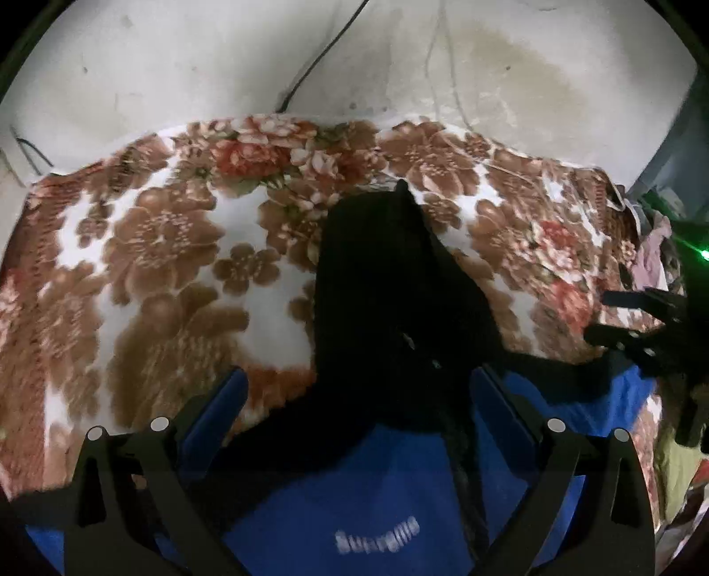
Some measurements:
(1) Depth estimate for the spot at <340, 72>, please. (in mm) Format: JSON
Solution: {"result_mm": 377}
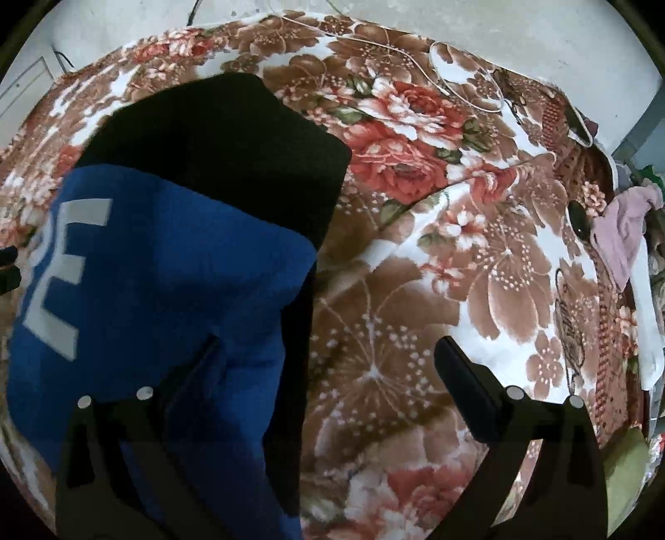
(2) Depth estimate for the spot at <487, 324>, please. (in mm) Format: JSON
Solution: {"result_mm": 220}
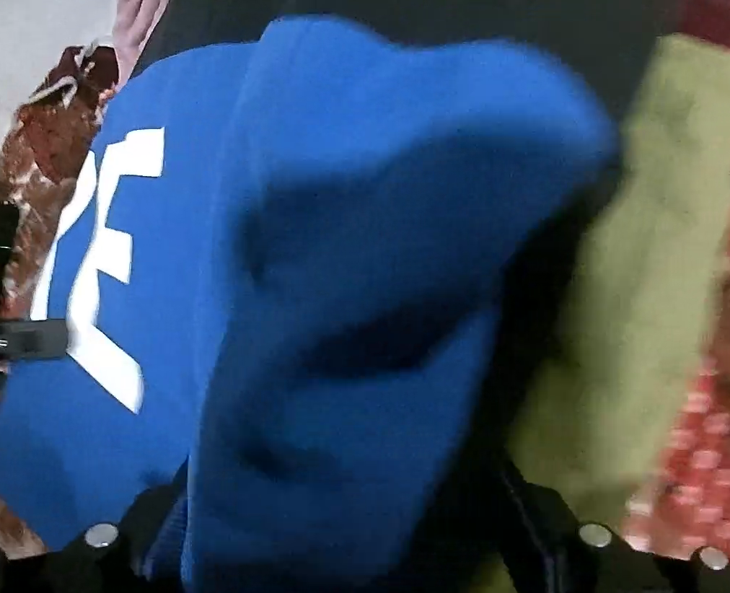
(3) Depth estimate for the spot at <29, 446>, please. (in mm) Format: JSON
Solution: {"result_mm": 158}
